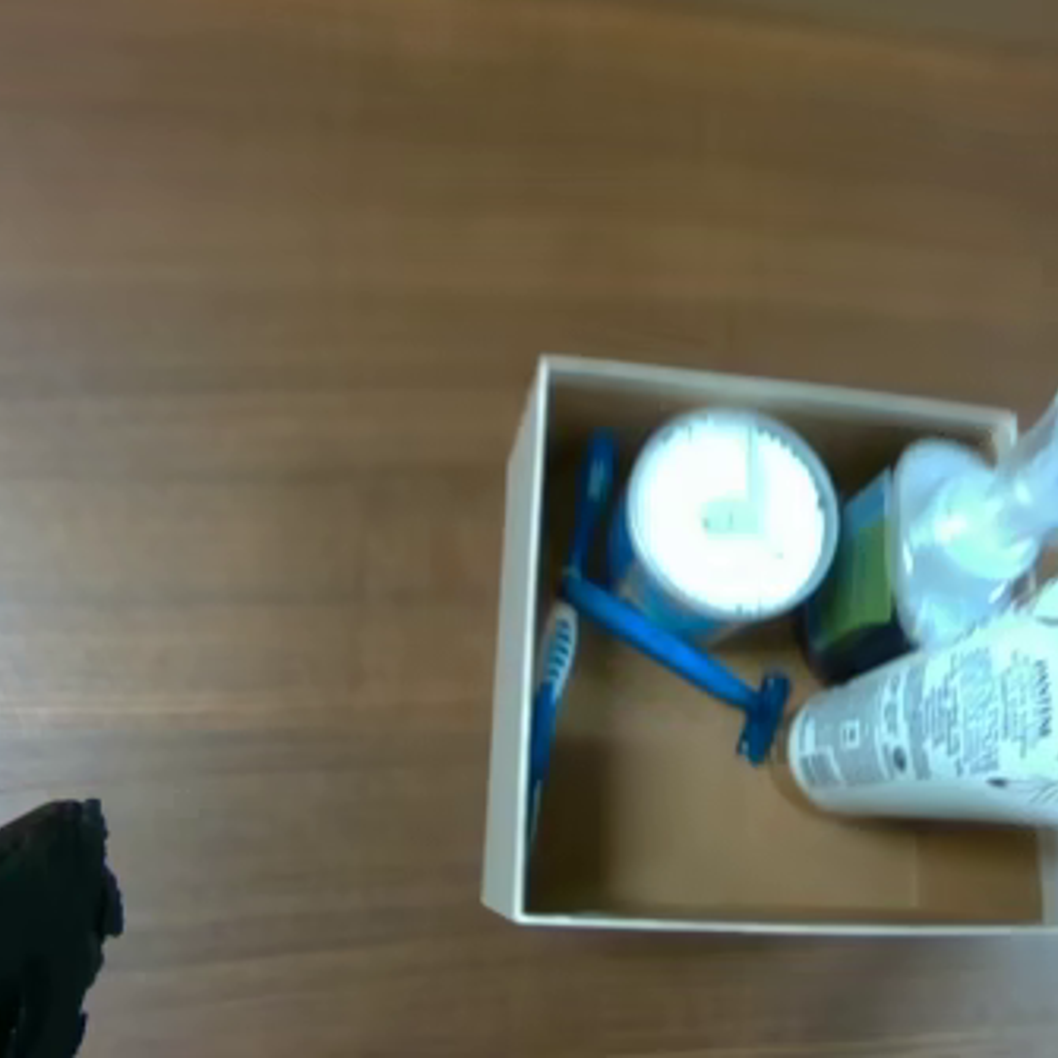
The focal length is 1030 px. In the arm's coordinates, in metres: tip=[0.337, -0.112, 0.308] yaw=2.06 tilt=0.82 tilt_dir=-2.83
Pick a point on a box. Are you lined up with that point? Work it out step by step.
Box: at (680, 847)
Where the gripper would land if lowered straight down: (448, 859)
Gap right in the image ≈ 0.093 m
Gap up in the image ≈ 0.005 m
Image right, in the arm's axes = (cos(yaw), sin(yaw)) = (cos(2.06), sin(2.06)) = (-0.470, 0.883)
Image up, in the arm's axes = (-sin(yaw), cos(yaw)) = (-0.883, -0.470)
Move = gap right × image right + gap up × image up = 0.093 × (-0.470, 0.883) + 0.005 × (-0.883, -0.470) = (-0.048, 0.080) m
Target = tip + move = (0.337, -0.112) + (-0.048, 0.080) = (0.289, -0.032) m
Length of the move = √((-0.048)² + 0.080²) = 0.093 m
Lined up (within 0.02 m)? 0.093 ≥ 0.02, so no
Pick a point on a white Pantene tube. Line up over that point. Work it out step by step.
White Pantene tube: at (1009, 727)
Where the gripper would land if lowered straight down: (448, 859)
Gap right in the image ≈ 0.146 m
Gap up in the image ≈ 0.036 m
Image right, in the arm's axes = (cos(yaw), sin(yaw)) = (cos(2.06), sin(2.06)) = (-0.470, 0.883)
Image up, in the arm's axes = (-sin(yaw), cos(yaw)) = (-0.883, -0.470)
Move = gap right × image right + gap up × image up = 0.146 × (-0.470, 0.883) + 0.036 × (-0.883, -0.470) = (-0.100, 0.112) m
Target = tip + move = (0.337, -0.112) + (-0.100, 0.112) = (0.237, 0.000) m
Length of the move = √((-0.100)² + 0.112²) = 0.150 m
Lined up before the move (within 0.02 m)? 0.150 ≥ 0.02, so no
